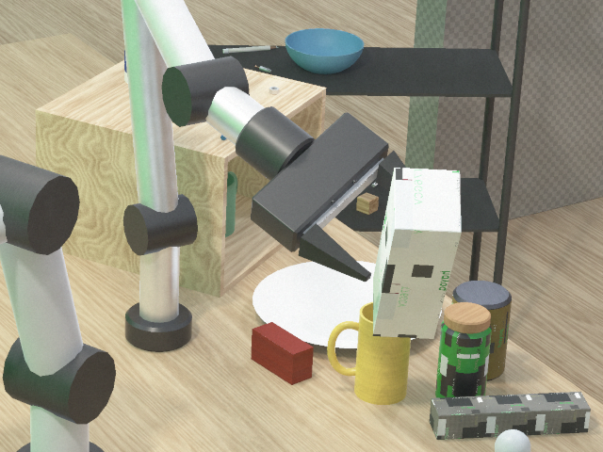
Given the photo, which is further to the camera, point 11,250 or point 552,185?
point 552,185

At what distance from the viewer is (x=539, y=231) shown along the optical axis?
4770mm

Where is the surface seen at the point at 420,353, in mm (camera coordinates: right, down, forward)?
(153, 164, 2657)

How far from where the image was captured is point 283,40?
5.82 metres

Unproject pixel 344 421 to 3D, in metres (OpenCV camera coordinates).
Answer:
(0.052, 0.236, 2.496)

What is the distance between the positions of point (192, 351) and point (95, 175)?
0.31 meters

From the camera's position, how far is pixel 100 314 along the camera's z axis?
271.3cm

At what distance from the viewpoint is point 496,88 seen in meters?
3.98

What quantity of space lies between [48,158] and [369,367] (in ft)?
1.93

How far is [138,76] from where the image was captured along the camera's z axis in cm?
251.9

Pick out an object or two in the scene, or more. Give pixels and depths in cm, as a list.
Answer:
- mug [374, 361]: 251.1 cm
- box [509, 414]: 246.8 cm

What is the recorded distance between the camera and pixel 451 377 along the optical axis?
98.86 inches

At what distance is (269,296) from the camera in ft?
9.02

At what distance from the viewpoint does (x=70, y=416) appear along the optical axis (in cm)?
223.3

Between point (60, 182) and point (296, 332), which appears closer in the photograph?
point (60, 182)

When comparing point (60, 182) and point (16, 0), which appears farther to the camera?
point (16, 0)

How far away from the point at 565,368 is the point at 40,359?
2139mm

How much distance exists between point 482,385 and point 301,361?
0.23 meters
